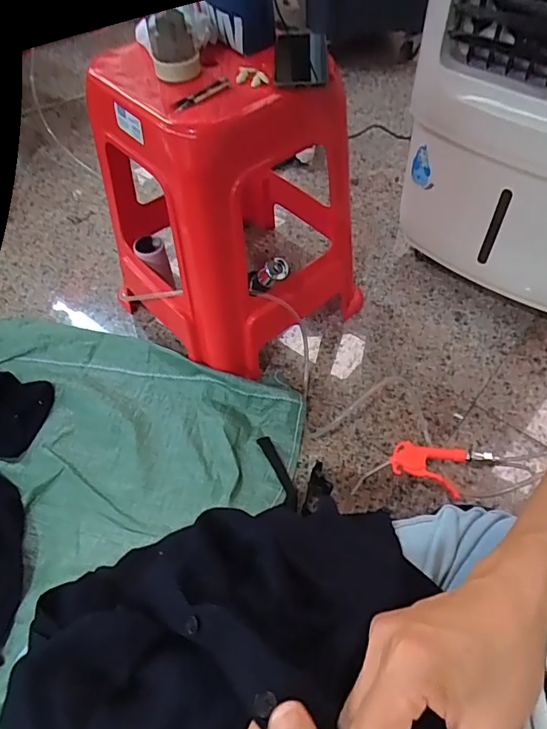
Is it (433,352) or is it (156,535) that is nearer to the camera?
(156,535)

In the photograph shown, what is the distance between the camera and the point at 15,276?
1.166 m

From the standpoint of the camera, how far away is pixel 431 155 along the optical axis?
90.1 cm

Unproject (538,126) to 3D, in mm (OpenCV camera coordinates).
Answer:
(382, -343, 709)

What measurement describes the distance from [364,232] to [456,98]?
1.514ft

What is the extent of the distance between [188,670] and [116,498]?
59.9cm

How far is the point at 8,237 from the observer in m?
1.254

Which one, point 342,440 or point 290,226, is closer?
point 342,440

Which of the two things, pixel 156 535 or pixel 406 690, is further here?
pixel 156 535

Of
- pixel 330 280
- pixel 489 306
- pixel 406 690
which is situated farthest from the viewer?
pixel 489 306

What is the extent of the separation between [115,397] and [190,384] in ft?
0.486

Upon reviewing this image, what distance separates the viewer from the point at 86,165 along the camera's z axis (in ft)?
4.435

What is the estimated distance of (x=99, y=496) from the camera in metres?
0.846

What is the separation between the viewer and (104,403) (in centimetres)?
94.4

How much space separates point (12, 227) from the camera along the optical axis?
1.271 metres

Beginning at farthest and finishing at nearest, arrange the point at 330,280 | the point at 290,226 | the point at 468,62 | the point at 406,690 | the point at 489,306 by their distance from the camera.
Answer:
the point at 290,226
the point at 489,306
the point at 330,280
the point at 468,62
the point at 406,690

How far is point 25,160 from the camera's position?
1462mm

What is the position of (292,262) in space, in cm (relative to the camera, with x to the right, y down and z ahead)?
(4.5, -24.3, 117.6)

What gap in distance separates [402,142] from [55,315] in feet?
3.478

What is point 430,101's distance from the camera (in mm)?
813

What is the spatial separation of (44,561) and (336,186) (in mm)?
819

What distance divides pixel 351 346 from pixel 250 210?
45.0cm

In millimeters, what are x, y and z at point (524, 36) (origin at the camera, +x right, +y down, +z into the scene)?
(345, -451, 676)
